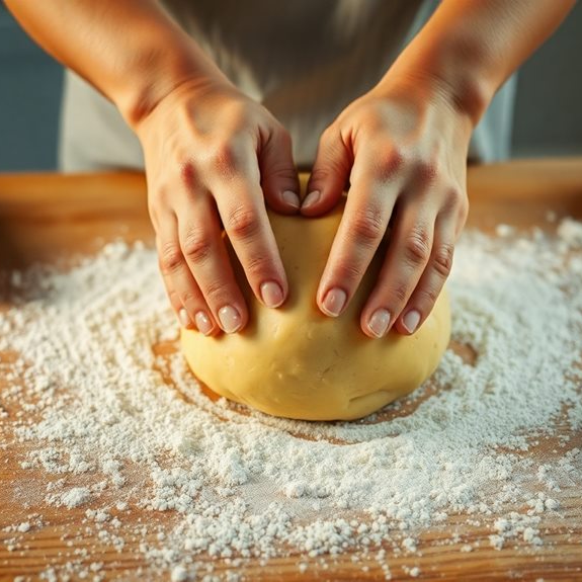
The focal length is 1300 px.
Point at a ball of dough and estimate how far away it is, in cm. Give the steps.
Pixel: (314, 342)
Edges: (181, 334), (446, 346)
Span in pixels = √((446 − 181)² + (346 − 334)²) = 265 px
Physical span ≈ 17.1 cm
Depth = focal length × physical span ÷ span in pixels = 1300 × 17.1 ÷ 265 = 83.9 cm
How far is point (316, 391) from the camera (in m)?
0.840
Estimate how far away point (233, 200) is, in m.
0.814
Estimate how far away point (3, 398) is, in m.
0.875
